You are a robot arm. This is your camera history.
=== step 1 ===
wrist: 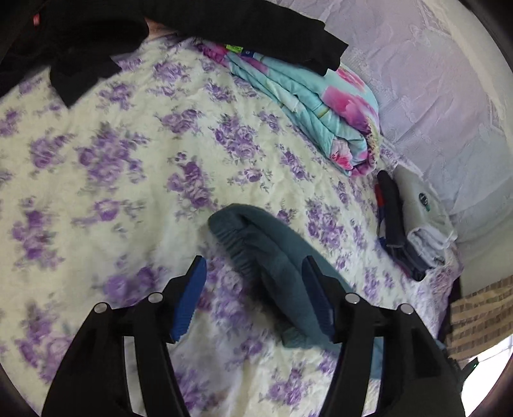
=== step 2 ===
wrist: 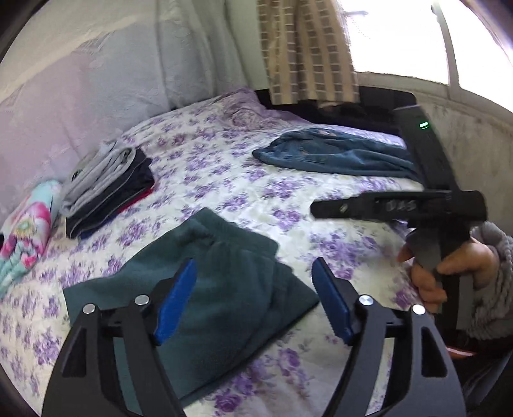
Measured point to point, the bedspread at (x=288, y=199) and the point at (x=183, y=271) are 23.0cm apart.
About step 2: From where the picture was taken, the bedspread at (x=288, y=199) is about 30.3cm away.
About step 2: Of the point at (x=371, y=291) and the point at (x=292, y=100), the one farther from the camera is the point at (x=292, y=100).
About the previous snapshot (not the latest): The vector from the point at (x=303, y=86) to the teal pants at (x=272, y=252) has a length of 28.7cm.
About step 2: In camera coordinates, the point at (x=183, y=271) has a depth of 10.0cm.
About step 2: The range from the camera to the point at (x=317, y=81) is 65.7cm.
